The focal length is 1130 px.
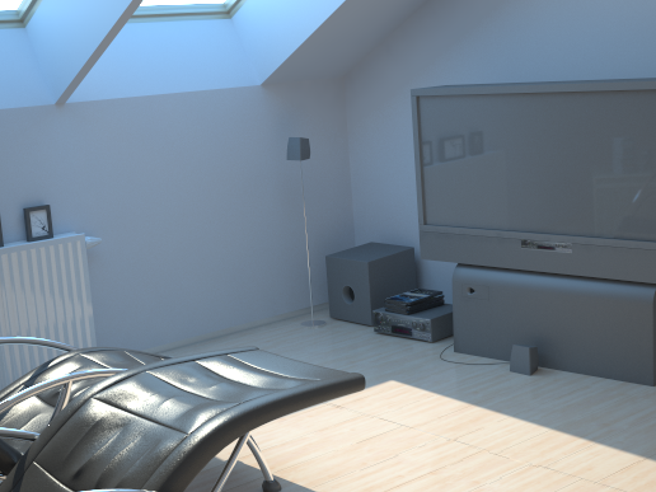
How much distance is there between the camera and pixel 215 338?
690 cm

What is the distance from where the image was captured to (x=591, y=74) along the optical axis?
5.90 metres

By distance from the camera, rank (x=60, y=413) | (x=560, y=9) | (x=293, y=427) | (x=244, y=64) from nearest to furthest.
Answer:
(x=60, y=413), (x=293, y=427), (x=560, y=9), (x=244, y=64)

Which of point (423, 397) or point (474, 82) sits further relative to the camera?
point (474, 82)

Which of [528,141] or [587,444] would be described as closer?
[587,444]

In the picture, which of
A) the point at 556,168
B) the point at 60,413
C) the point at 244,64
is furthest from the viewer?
the point at 244,64

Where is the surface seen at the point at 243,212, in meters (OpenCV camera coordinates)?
(-0.52, -0.20, 6.97)

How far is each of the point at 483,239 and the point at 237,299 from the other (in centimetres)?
176

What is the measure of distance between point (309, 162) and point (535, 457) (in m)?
3.18

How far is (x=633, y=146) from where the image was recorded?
5.27 meters

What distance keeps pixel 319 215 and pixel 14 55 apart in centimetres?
223

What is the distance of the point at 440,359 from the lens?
6.09m

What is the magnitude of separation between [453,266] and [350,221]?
93cm

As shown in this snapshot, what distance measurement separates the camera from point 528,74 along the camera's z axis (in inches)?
245

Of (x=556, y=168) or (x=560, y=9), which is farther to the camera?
(x=560, y=9)

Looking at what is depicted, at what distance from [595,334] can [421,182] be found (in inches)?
51.7

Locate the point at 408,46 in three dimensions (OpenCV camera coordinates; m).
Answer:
(0.50, -1.23, 6.89)

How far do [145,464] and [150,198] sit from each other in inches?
141

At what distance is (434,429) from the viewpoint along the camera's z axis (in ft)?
16.4

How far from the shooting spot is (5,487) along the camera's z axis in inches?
135

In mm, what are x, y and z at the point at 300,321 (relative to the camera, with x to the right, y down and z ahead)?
(-173, 476, 7185)

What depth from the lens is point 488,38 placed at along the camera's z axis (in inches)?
252

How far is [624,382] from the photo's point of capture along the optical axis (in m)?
5.46
